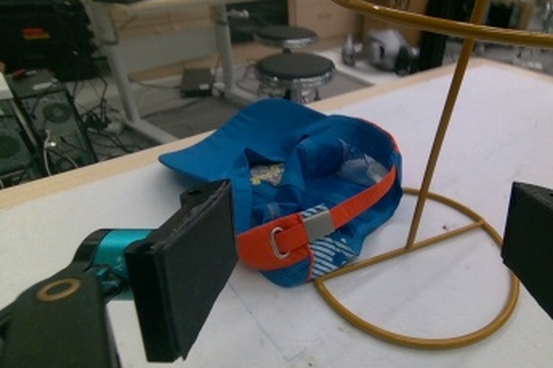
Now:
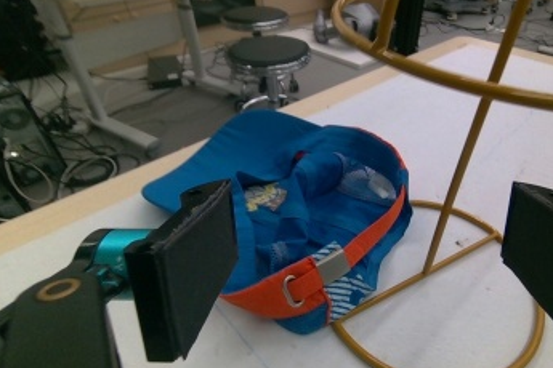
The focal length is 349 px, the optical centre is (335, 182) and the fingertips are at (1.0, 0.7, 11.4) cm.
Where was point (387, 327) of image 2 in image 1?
[365, 289]
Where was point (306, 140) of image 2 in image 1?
[312, 126]
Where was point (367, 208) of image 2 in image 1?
[362, 190]
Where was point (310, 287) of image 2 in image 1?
[295, 240]
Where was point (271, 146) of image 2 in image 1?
[280, 131]
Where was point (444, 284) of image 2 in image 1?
[426, 259]
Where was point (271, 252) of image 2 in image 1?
[265, 210]
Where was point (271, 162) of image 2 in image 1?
[278, 145]
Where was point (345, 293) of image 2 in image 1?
[328, 253]
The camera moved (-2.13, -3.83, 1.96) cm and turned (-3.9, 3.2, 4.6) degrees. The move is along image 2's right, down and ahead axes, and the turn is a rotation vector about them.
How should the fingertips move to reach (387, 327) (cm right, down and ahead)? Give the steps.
In image 1: (365, 289)
Lens distortion: small
With the camera's turn undone = (365, 289) rotated by (3.9, -3.2, -4.6) degrees = (352, 261)
Shift in y = 261 - 327 = -66 px
Pixels from centre = 261 - 182 = 79 px
Depth = (focal length × move down - pixels from centre × move ahead) / shift = (349 × (-3.83) - 79 × 1.96) / (-66) = (-1336.67 - 154.84) / (-66) = -1491.51 / (-66) = 22.6 cm
Right of the camera = (x - centre x) × depth / focal length = (387 - 335) × 22.6 / 349 = 3.4 cm
Down from the camera = (y - centre y) × depth / focal length = (327 - 182) × 22.6 / 349 = 9.4 cm
Offset = (right, down, depth) - fingertips = (3.4, 9.4, 22.6) - (1.0, 0.7, 11.4) = (2.4, 8.7, 11.2) cm
Between the fingers? no
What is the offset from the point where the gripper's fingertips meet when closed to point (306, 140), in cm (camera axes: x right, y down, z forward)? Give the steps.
In image 1: (312, 126)
Lens distortion: small
With the camera's turn undone = (312, 126) rotated by (3.9, -3.2, -4.6) degrees = (286, 104)
Shift in y = 104 - 140 = -36 px
Pixels from centre = 104 - 182 = -78 px
Depth = (focal length × move down - pixels from centre × move ahead) / shift = (349 × (-3.83) - (-78) × 1.96) / (-36) = (-1336.67 - (-152.88)) / (-36) = -1183.79 / (-36) = 32.9 cm
Right of the camera = (x - centre x) × depth / focal length = (306 - 335) × 32.9 / 349 = -2.7 cm
Down from the camera = (y - centre y) × depth / focal length = (140 - 182) × 32.9 / 349 = -4.0 cm
Offset = (right, down, depth) - fingertips = (-2.7, -4.0, 32.9) - (1.0, 0.7, 11.4) = (-3.7, -4.7, 21.5) cm
Between the fingers? no
